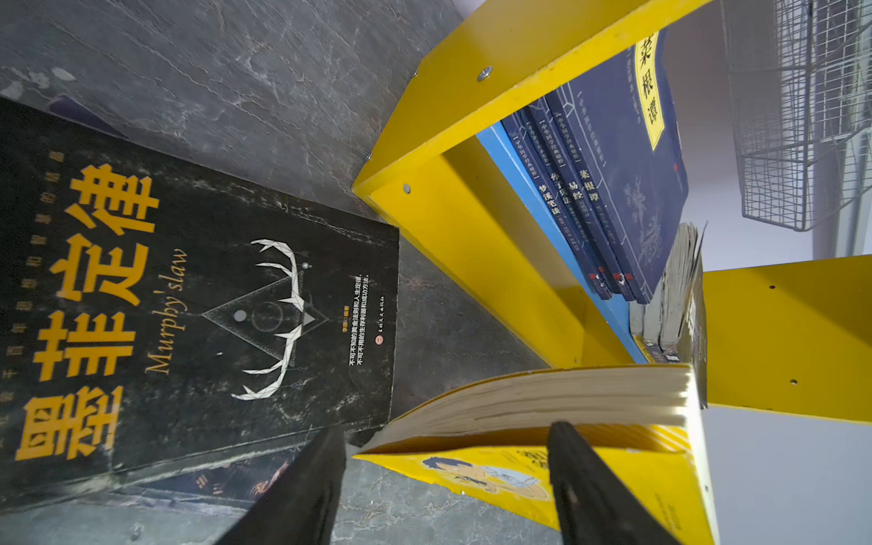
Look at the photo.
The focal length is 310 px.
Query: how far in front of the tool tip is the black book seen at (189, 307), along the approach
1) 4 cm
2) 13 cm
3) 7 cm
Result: 3)
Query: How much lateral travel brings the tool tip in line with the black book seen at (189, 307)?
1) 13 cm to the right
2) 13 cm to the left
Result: 2)
